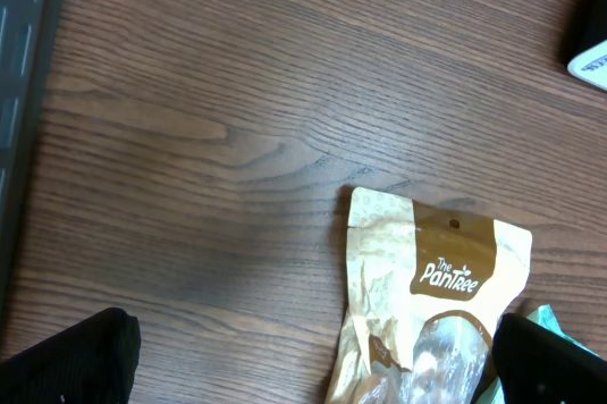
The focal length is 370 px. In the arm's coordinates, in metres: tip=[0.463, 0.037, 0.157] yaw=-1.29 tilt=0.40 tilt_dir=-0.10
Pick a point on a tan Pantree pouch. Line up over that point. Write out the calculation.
Tan Pantree pouch: at (439, 261)
Where the gripper would land: (273, 229)
Gap right in the picture ≈ 0.103 m
Gap up in the picture ≈ -0.016 m
Picture right, in the arm's axes = (cos(yaw), sin(yaw)) = (cos(-1.29), sin(-1.29)) = (0.277, -0.961)
Picture up, in the arm's axes = (-sin(yaw), cos(yaw)) = (0.961, 0.277)
Move = gap right × picture right + gap up × picture up = 0.103 × (0.277, -0.961) + (-0.016) × (0.961, 0.277) = (0.013, -0.103) m
Goal = tip + move = (0.463, 0.037) + (0.013, -0.103) = (0.476, -0.066) m
Length of the move = √(0.013² + (-0.103)²) = 0.104 m
Lined up already (within 0.02 m)? 0.104 ≥ 0.02, so no
